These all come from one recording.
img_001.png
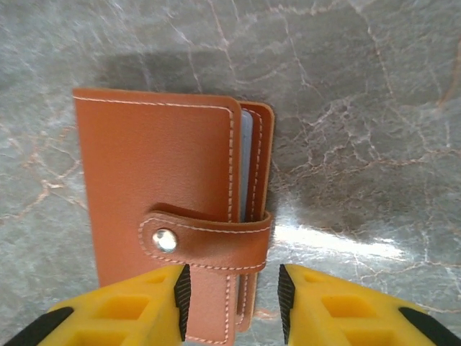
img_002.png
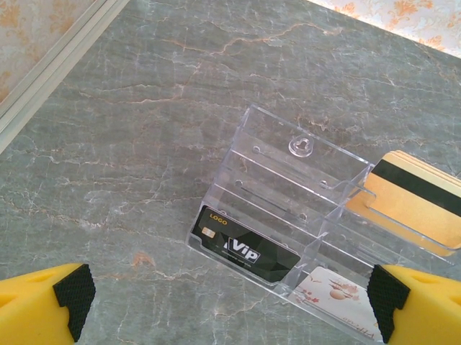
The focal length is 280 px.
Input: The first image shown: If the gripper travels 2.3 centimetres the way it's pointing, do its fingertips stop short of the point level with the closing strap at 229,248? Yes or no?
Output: no
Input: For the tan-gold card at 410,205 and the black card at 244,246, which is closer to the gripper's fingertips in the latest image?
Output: the black card
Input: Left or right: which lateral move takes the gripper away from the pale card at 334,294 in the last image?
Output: left
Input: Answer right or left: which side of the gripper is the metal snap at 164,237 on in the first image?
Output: left
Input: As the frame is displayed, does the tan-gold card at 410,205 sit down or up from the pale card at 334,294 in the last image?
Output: up
